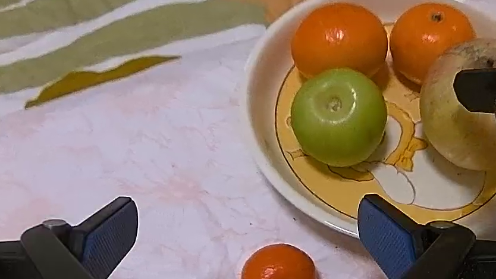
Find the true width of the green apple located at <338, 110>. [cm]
5.2

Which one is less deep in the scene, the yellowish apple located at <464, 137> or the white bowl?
yellowish apple

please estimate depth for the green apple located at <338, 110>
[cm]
22.8

